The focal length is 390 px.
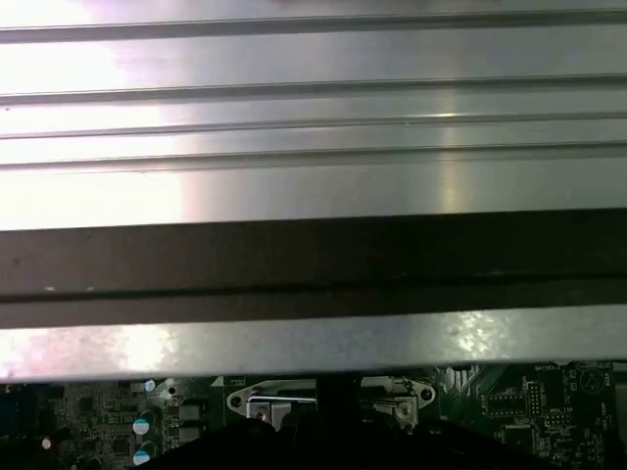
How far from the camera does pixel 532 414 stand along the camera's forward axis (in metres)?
0.194

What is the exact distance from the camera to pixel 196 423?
0.189 meters

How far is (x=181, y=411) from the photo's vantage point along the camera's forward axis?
0.187 metres

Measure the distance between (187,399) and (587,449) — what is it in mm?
202

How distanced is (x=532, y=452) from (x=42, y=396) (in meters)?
0.248

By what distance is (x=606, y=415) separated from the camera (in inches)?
7.64

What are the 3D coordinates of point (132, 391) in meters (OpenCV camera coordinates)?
(-0.090, 0.076, 0.193)

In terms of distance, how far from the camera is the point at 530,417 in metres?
0.194

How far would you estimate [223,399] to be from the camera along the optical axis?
19.3cm

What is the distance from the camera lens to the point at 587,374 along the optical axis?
19.5cm

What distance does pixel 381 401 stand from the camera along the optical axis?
7.46 inches

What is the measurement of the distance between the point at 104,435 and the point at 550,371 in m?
0.227

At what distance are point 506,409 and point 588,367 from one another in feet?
0.156

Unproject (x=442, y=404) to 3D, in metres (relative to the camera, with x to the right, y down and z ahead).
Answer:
(0.065, 0.083, 0.194)

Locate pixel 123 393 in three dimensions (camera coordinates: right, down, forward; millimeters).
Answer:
(-95, 77, 194)

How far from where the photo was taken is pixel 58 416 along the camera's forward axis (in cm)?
19.3
